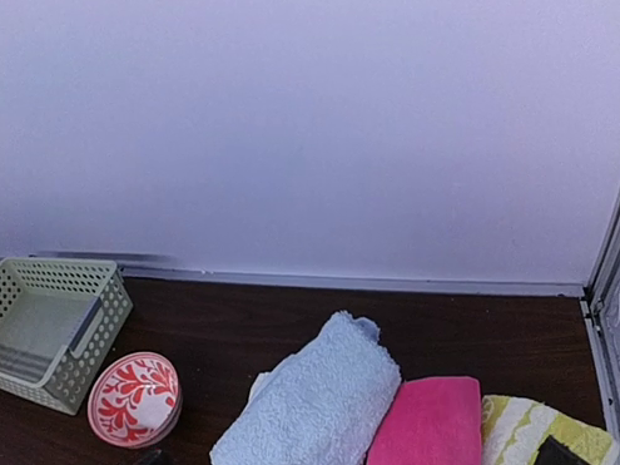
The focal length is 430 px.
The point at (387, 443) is 2.5 in above the tabletop.
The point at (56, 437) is 0.0 in above the tabletop.
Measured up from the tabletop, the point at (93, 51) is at 13.5 in.
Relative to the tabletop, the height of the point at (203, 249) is 1.3 in.
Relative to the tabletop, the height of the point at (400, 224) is 3.3 in.
